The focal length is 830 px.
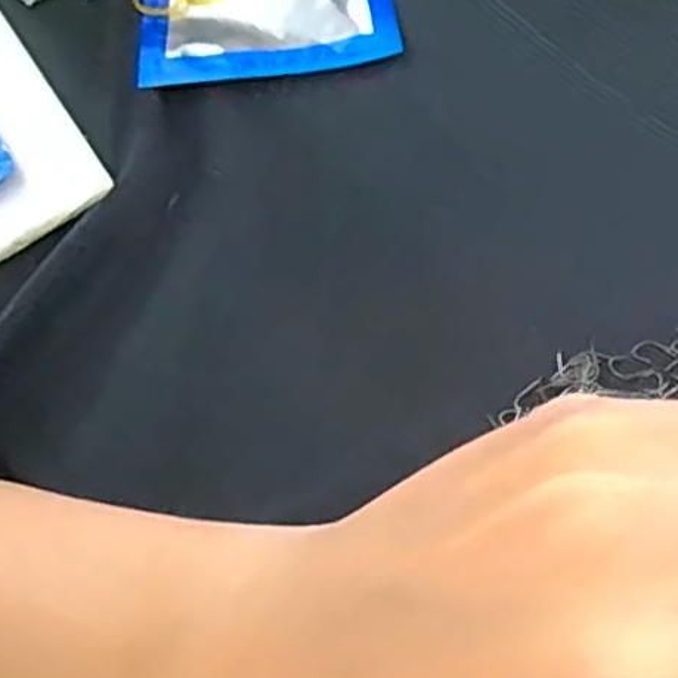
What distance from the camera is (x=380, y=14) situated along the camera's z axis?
331 millimetres

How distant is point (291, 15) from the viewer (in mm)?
346

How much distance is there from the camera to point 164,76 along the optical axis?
32.8 centimetres

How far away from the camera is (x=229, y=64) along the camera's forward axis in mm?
323

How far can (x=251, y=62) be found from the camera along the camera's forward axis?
0.32m

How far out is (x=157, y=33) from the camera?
13.42 inches

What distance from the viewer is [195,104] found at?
31.9cm
